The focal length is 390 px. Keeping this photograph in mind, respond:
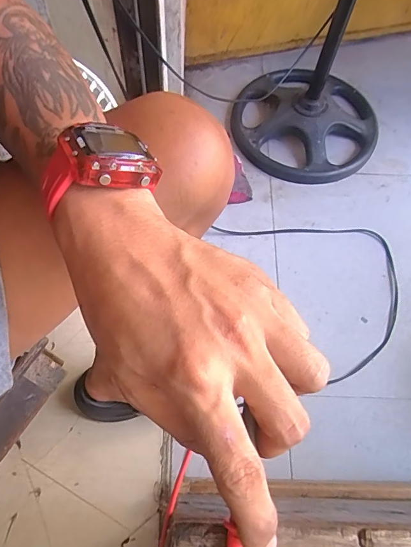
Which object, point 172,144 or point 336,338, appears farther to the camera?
point 336,338

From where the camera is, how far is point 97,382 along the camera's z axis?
58.0 cm

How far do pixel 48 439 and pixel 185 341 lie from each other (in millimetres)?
604

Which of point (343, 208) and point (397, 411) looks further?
point (343, 208)

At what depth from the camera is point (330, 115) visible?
43.94 inches

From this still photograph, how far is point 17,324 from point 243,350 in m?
0.264

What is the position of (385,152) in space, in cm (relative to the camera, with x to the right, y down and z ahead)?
(51.0, -34.2, 112.6)

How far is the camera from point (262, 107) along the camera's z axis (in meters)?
1.212

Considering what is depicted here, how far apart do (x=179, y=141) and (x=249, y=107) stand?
1.050 metres

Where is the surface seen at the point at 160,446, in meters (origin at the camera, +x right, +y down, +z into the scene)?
(-0.076, 0.290, 0.646)

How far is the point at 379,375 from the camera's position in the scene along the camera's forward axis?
0.880m

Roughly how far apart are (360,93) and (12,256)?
1226 millimetres

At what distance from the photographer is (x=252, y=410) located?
166mm

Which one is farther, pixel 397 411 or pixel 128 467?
pixel 397 411

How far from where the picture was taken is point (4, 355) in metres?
0.343

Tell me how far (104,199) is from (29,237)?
0.426ft

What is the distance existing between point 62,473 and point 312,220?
2.681ft

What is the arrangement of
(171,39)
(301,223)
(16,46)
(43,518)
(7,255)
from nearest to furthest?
1. (16,46)
2. (7,255)
3. (43,518)
4. (171,39)
5. (301,223)

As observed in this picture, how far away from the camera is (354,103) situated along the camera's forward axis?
3.976ft

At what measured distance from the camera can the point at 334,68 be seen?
4.128ft

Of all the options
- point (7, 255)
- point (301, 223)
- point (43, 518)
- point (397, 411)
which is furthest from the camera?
point (301, 223)

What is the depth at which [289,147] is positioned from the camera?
115.2cm

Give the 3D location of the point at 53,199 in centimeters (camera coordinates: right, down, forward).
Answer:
(-7.8, -3.8, 19.7)
